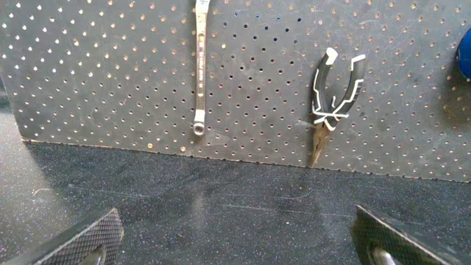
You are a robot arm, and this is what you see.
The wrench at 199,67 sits 9.9 in from the gripper's fingertips.
